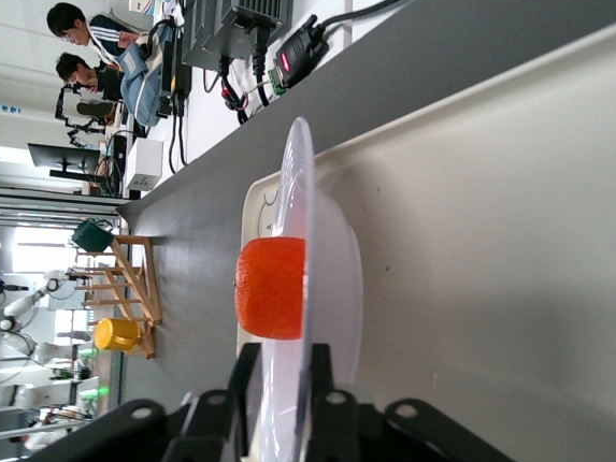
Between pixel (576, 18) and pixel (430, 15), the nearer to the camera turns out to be pixel (576, 18).
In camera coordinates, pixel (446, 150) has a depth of 21.0 centimeters.
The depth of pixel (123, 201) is 136.9 centimeters.
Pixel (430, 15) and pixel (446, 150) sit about 8.2 centimeters from each other.
